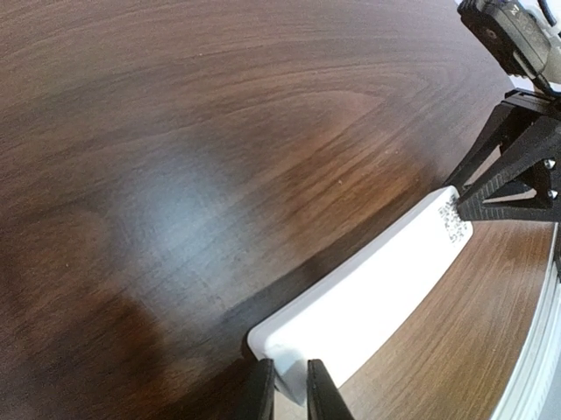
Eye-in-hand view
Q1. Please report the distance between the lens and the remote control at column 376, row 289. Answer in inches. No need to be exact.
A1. roughly 5 inches

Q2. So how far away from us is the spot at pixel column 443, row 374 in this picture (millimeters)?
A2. roughly 152 millimeters

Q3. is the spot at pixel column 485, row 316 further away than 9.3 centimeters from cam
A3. yes

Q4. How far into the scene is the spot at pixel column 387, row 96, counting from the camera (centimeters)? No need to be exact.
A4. roughly 19 centimeters

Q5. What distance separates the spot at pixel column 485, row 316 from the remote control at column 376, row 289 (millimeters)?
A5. roughly 142 millimeters

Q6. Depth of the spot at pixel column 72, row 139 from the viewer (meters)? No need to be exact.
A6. roughly 0.10 meters

